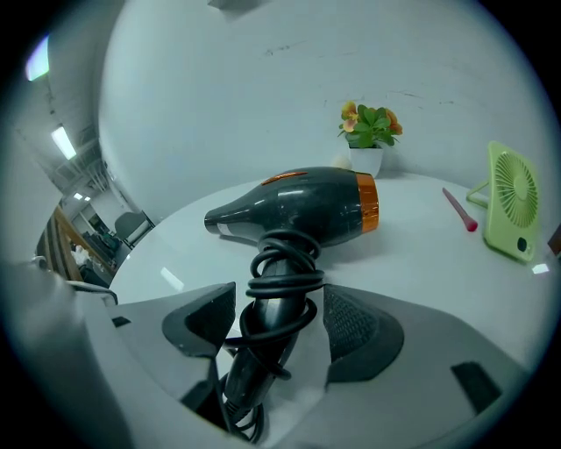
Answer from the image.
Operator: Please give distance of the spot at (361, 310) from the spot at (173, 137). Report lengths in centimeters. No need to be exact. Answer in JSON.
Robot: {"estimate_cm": 74}
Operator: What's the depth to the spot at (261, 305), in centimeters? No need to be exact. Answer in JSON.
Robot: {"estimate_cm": 8}
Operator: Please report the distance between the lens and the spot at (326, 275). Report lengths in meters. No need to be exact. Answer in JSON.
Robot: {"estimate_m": 0.13}
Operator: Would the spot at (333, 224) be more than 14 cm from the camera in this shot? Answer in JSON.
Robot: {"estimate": false}
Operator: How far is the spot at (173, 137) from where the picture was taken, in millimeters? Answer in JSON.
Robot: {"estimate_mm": 422}
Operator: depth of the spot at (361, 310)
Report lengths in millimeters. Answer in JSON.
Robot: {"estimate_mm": 50}
